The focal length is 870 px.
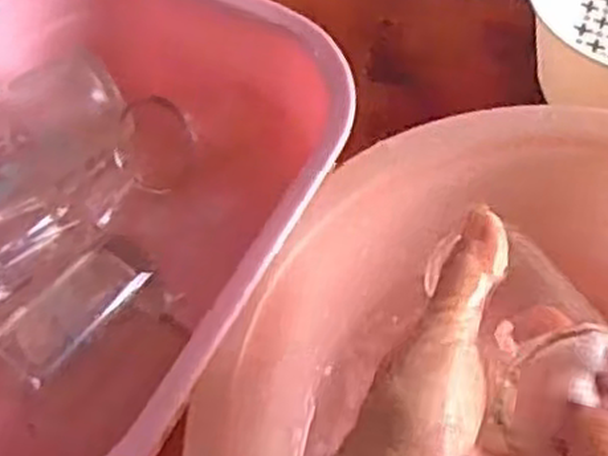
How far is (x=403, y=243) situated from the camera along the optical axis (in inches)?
17.48

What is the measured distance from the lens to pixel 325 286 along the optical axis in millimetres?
429

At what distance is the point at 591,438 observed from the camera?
0.285 m

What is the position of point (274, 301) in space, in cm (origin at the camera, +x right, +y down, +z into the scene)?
(-1.3, 3.3, 41.1)

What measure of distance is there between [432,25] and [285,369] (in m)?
0.308

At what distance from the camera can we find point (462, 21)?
61.5 centimetres

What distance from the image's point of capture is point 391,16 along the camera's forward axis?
628 millimetres

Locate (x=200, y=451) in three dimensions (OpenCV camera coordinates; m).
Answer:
(-0.042, 0.090, 0.374)

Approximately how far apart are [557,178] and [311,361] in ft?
0.618

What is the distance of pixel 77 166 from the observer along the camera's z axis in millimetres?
526

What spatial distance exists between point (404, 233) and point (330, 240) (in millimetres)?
42

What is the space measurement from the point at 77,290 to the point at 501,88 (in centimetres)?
30.5

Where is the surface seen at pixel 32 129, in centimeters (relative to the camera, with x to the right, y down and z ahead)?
(-15.8, -5.9, 50.8)

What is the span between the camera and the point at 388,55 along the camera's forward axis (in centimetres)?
61.0

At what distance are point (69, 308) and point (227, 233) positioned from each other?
0.301 ft

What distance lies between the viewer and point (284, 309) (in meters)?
0.416

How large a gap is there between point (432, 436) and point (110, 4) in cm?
35.3

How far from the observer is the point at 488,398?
0.302 m
